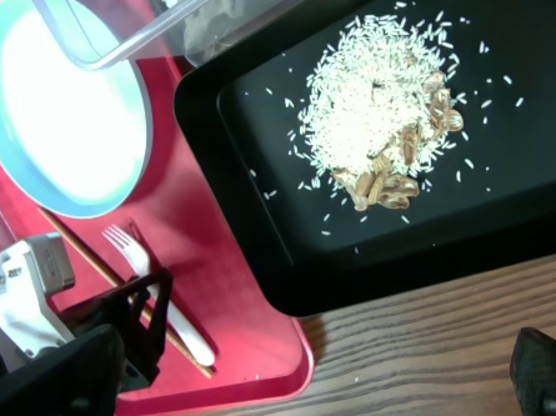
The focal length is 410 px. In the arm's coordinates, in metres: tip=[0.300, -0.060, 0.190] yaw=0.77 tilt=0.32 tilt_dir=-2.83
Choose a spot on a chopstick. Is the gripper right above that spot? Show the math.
Chopstick: at (209, 372)
Going straight down, the gripper lands at: (400, 170)
Gap right in the picture ≈ -0.171 m
Gap up in the picture ≈ -0.216 m
Picture right, in the arm's axes = (cos(yaw), sin(yaw)) = (cos(0.77), sin(0.77)) = (0.718, 0.696)
Picture up, in the arm's axes = (-sin(yaw), cos(yaw)) = (-0.696, 0.718)
Move = gap right × picture right + gap up × picture up = -0.171 × (0.718, 0.696) + (-0.216) × (-0.696, 0.718) = (0.028, -0.274) m
New position = tip + move = (0.300, -0.060) + (0.028, -0.274) = (0.328, -0.334) m
Distance to move = √(0.028² + (-0.274)²) = 0.275 m
Lined up (within 0.02 m)? 0.275 ≥ 0.02, so no
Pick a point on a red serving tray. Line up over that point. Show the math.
Red serving tray: at (255, 336)
Going straight down, the gripper lands at: (400, 170)
Gap right in the picture ≈ -0.119 m
Gap up in the picture ≈ -0.163 m
Picture right, in the arm's axes = (cos(yaw), sin(yaw)) = (cos(0.77), sin(0.77)) = (0.718, 0.696)
Picture up, in the arm's axes = (-sin(yaw), cos(yaw)) = (-0.696, 0.718)
Move = gap right × picture right + gap up × picture up = -0.119 × (0.718, 0.696) + (-0.163) × (-0.696, 0.718) = (0.028, -0.200) m
New position = tip + move = (0.300, -0.060) + (0.028, -0.200) = (0.328, -0.260) m
Distance to move = √(0.028² + (-0.200)²) = 0.202 m
Lined up already (within 0.02 m)? 0.202 ≥ 0.02, so no
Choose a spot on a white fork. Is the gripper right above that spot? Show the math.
White fork: at (123, 241)
Going straight down, the gripper lands at: (400, 170)
Gap right in the picture ≈ -0.249 m
Gap up in the picture ≈ -0.086 m
Picture right, in the arm's axes = (cos(yaw), sin(yaw)) = (cos(0.77), sin(0.77)) = (0.718, 0.696)
Picture up, in the arm's axes = (-sin(yaw), cos(yaw)) = (-0.696, 0.718)
Move = gap right × picture right + gap up × picture up = -0.249 × (0.718, 0.696) + (-0.086) × (-0.696, 0.718) = (-0.119, -0.235) m
New position = tip + move = (0.300, -0.060) + (-0.119, -0.235) = (0.181, -0.295) m
Distance to move = √((-0.119)² + (-0.235)²) = 0.263 m
Lined up (within 0.02 m)? 0.263 ≥ 0.02, so no
